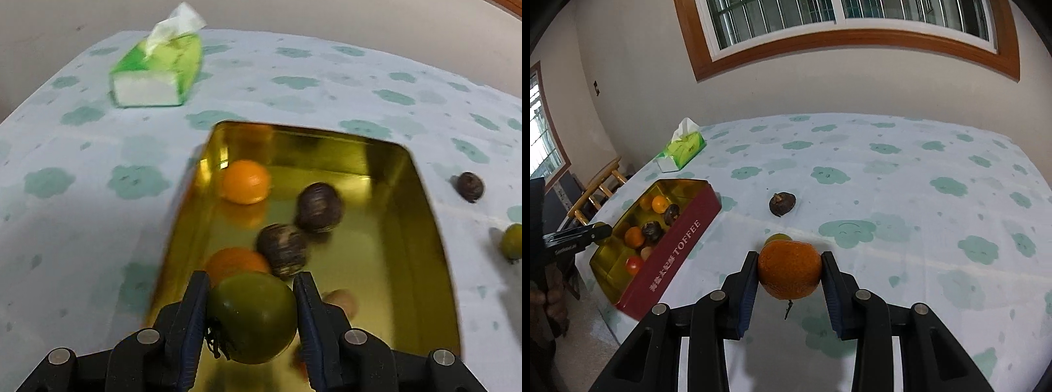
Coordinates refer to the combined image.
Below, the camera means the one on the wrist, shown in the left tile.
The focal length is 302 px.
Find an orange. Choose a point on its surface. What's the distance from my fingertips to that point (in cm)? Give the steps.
Where the fingertips would meet: at (249, 279), depth ≈ 13.1 cm
Orange: at (246, 181), depth ≈ 23.6 cm
Forward = object depth - fingertip depth = 23.6 - 13.1 = 10.5 cm
Right of the fingertips ≈ -0.3 cm
Down from the fingertips ≈ -5.0 cm
Total distance = √(forward² + right² + down²) = √(10.5² + (-0.3)² + (-5.0)²) = 11.6 cm
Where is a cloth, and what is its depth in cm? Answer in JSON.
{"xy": [43, 222], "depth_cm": 23.2}
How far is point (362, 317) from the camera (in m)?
0.190
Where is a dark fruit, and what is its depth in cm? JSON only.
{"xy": [470, 186], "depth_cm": 26.3}
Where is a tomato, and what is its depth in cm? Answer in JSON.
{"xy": [252, 319], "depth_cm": 9.8}
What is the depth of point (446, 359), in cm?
6.0
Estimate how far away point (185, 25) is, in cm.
36.3
